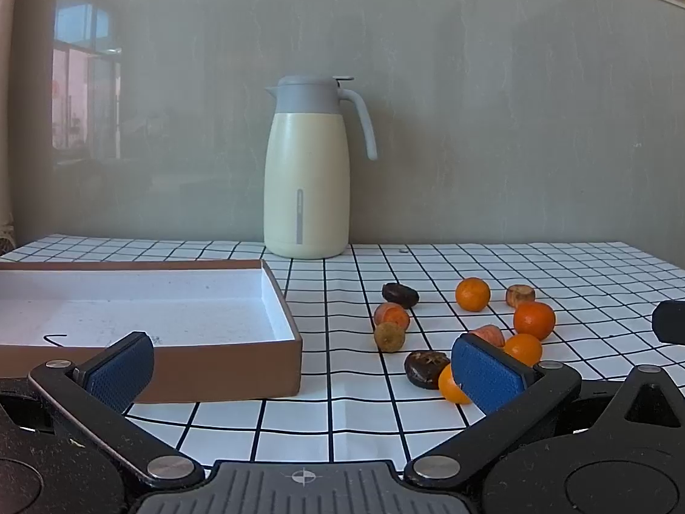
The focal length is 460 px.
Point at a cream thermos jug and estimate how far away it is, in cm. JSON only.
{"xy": [306, 165], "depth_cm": 64.6}
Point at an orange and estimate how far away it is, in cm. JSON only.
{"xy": [535, 318], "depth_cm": 38.4}
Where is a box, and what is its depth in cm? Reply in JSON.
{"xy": [221, 329], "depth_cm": 42.0}
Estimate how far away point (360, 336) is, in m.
0.42
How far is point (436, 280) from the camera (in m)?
0.58
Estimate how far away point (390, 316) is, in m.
0.42
